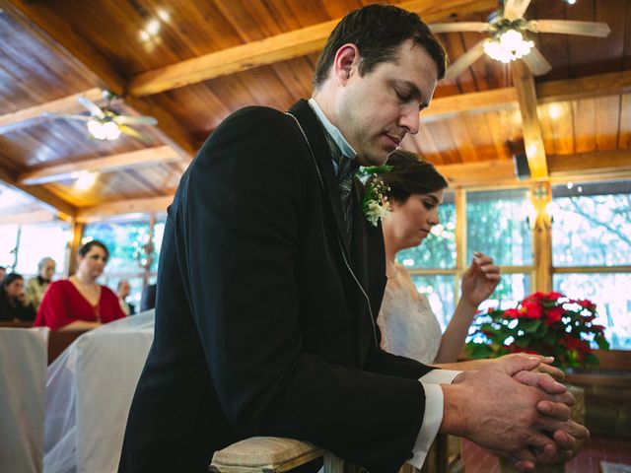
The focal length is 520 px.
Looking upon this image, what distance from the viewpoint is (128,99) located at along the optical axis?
6879 mm

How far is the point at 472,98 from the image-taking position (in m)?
6.35

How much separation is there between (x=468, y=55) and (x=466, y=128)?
3065 mm

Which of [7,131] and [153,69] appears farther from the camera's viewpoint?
[7,131]

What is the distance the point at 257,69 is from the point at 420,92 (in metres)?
5.82

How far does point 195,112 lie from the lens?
777 centimetres

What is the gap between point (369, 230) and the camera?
49.5 inches

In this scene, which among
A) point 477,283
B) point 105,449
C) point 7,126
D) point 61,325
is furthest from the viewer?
point 7,126

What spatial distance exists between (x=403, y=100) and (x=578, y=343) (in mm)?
2138

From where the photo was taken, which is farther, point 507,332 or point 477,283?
point 507,332

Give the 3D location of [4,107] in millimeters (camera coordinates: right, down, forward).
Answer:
(-4738, -1960, 7984)

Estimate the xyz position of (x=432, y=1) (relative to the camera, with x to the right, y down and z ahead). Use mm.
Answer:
(1088, -2191, 4883)

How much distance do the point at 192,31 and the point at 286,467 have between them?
600 centimetres

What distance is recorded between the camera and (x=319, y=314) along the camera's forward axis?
90cm

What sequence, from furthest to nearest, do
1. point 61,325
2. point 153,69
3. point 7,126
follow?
point 7,126 → point 153,69 → point 61,325

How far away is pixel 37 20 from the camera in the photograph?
5395mm

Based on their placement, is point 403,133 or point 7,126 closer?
point 403,133

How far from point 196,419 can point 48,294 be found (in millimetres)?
3522

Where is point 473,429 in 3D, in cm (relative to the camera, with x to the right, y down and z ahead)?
(25, 31, 84)

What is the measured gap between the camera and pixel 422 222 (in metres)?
2.16

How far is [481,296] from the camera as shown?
6.71ft

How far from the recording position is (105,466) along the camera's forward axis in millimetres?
2586

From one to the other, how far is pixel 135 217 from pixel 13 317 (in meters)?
5.31
